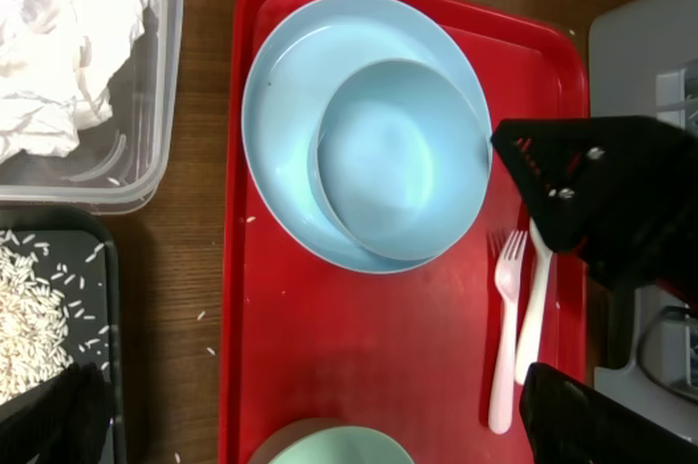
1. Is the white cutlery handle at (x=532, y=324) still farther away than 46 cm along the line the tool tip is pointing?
no
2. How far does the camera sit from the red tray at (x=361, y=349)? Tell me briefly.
The depth of the red tray at (x=361, y=349) is 29.8 cm.
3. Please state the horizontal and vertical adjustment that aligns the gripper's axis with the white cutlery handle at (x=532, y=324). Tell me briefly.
Go 17.2 cm to the right and 14.2 cm down.
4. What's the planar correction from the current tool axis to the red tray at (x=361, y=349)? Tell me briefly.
Go 3.2 cm to the right and 13.1 cm down.
